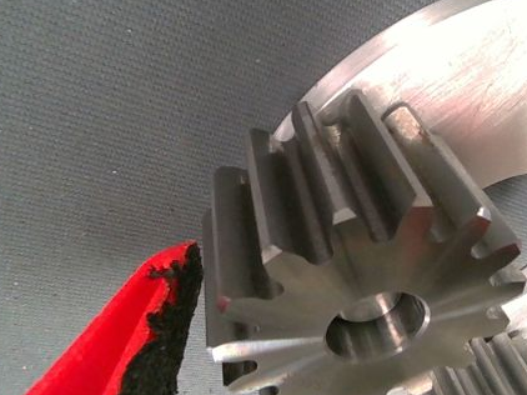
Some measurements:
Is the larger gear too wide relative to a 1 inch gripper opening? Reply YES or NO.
YES
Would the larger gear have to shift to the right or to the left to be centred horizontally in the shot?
left
